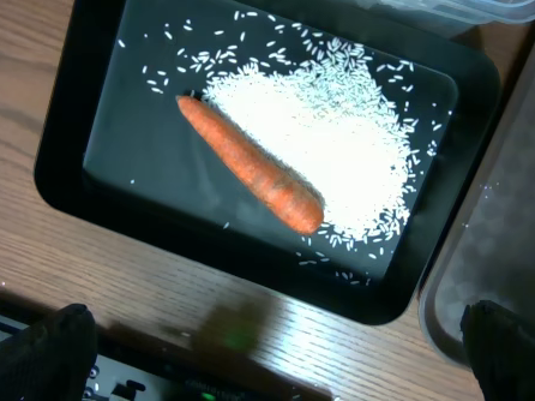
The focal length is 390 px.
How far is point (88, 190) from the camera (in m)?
0.304
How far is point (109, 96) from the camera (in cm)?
29.3
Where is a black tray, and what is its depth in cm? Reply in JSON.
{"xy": [85, 186], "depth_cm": 30.4}
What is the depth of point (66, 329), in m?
0.086
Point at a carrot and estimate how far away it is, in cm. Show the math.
Position in the image: (288, 198)
Edge pixels: (180, 96), (318, 227)
Span in the image = √((318 − 180)² + (227 − 96)²) = 190 px
Real span ≈ 13.6 cm
Depth = focal length × real span ÷ span in the image = 390 × 13.6 ÷ 190 = 27.9 cm
